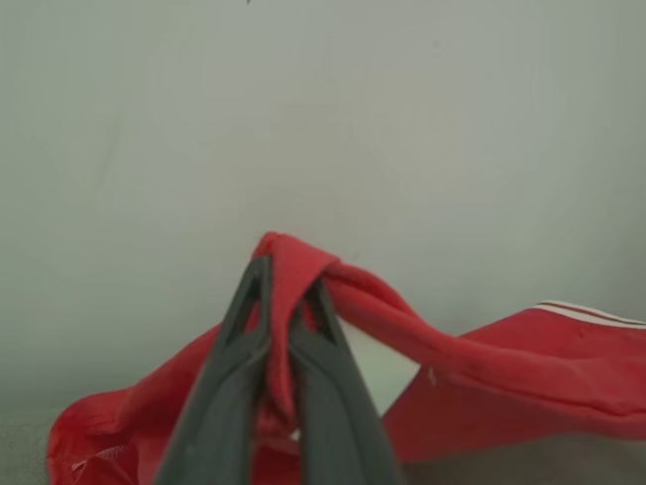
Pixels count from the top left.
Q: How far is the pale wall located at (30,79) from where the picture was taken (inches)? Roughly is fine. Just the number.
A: 11
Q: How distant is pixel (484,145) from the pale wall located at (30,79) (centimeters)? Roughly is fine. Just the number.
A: 40
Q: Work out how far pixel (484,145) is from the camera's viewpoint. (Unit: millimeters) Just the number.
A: 488
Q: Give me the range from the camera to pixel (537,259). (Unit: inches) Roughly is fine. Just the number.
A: 24
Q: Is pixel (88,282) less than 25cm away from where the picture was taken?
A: No
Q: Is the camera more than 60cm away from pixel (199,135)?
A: No
